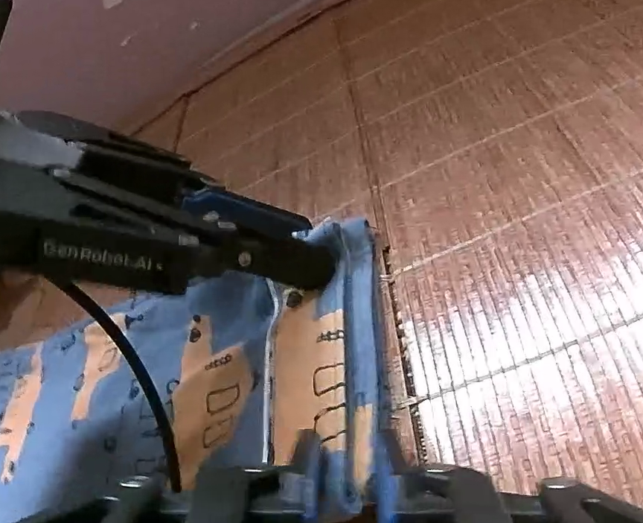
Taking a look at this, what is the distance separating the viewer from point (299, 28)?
1.404 feet

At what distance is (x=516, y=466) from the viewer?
0.146 metres

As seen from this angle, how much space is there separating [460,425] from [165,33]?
0.536 metres

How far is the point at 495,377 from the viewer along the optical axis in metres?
0.168

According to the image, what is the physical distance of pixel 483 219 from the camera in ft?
0.692

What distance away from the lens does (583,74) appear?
8.99 inches

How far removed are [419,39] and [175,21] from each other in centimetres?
33.5

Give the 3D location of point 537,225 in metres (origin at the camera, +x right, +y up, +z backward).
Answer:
(0.081, 0.014, -0.194)

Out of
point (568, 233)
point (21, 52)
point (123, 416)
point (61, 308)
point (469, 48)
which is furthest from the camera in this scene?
point (21, 52)

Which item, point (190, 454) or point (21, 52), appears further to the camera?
point (21, 52)

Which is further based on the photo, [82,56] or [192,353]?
[82,56]

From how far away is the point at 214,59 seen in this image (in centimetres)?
49.2

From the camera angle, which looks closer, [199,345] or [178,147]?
[199,345]

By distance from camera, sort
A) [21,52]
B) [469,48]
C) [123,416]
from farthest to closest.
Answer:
[21,52]
[469,48]
[123,416]

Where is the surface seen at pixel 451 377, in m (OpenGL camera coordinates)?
(0.043, -0.038, -0.177)

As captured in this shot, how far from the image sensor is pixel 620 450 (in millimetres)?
132

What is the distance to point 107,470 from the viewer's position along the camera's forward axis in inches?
8.14

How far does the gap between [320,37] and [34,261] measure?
315mm

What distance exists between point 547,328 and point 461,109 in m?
0.133

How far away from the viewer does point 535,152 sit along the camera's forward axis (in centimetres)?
21.6

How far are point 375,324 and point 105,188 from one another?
104 millimetres

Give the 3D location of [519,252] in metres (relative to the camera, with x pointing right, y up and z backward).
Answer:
(0.072, 0.004, -0.192)

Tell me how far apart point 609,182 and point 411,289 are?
0.089 m
